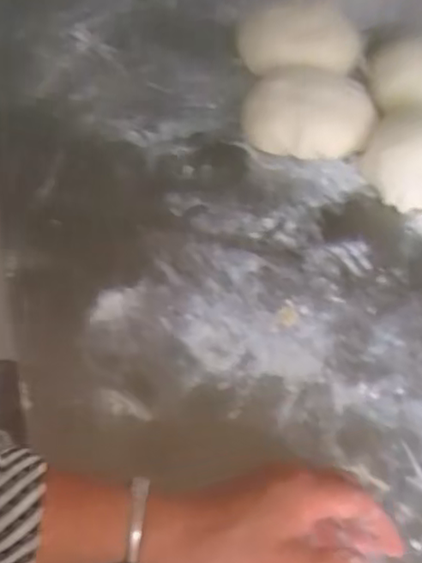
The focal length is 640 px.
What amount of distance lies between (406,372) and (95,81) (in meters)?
0.481

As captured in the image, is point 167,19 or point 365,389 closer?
point 365,389

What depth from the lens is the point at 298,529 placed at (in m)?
0.375

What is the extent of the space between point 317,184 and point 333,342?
0.576 feet

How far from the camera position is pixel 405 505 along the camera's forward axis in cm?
46.6

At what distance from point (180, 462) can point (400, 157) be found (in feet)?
1.165

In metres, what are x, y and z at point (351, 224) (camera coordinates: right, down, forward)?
(0.136, -0.055, 0.617)

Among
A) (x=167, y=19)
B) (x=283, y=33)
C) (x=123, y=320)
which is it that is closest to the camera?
(x=123, y=320)

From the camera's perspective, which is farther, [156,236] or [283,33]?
[283,33]

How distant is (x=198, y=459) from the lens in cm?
48.2

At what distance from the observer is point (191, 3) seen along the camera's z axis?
34.28 inches

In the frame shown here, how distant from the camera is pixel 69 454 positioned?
474mm

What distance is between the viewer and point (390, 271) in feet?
1.926

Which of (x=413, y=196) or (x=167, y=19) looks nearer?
(x=413, y=196)

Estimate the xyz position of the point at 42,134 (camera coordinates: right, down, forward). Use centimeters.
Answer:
(-18.8, -16.4, 74.2)

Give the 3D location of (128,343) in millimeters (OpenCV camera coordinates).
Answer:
(-69, 52, 545)

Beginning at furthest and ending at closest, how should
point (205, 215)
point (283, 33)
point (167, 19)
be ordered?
1. point (167, 19)
2. point (283, 33)
3. point (205, 215)

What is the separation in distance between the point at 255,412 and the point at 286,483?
12.5cm

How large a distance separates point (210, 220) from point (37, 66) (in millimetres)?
333

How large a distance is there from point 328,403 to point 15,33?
0.590 m

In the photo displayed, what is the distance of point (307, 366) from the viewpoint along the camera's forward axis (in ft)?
1.758

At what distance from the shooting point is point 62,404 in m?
0.505

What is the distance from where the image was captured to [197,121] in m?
0.718
